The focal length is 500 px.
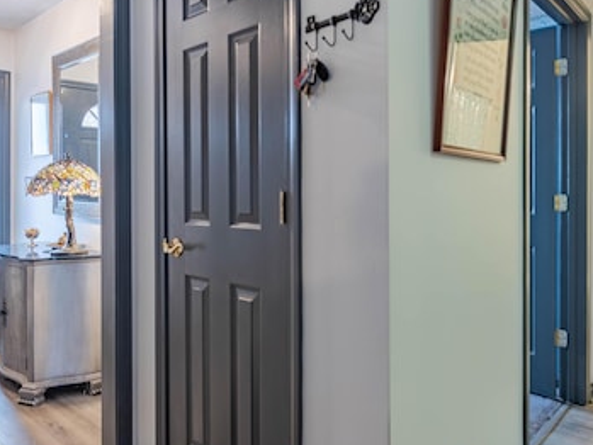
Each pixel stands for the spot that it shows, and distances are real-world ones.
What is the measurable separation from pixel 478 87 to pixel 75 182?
7.71 feet

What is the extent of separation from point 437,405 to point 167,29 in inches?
64.7

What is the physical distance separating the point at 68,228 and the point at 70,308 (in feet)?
1.61

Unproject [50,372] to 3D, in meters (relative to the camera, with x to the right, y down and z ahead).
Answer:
(-1.39, 0.85, 2.91)

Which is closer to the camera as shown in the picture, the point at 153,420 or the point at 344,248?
the point at 344,248

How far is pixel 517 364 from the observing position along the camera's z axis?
6.46 ft

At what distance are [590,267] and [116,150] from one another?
2.54m

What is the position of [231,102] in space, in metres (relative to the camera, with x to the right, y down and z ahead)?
(-0.22, -0.41, 1.69)

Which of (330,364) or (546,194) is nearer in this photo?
(330,364)

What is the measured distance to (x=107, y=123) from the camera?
210 centimetres

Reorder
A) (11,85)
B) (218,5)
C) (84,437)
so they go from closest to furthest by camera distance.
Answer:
(218,5) < (84,437) < (11,85)

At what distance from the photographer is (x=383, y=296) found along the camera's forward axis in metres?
1.27

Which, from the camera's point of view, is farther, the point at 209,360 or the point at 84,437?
the point at 84,437

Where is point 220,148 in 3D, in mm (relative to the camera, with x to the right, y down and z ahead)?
(-266, -260, 1743)

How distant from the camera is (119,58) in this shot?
6.80 ft

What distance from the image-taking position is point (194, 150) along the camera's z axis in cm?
185

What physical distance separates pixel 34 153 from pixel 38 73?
611 mm

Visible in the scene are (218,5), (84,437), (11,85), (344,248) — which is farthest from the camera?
(11,85)

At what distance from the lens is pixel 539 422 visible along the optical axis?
8.46 ft

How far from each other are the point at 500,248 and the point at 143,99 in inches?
60.2

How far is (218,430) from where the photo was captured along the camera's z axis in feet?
5.85

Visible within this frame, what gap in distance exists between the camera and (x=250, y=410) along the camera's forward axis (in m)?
1.66

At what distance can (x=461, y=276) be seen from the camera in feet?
5.16
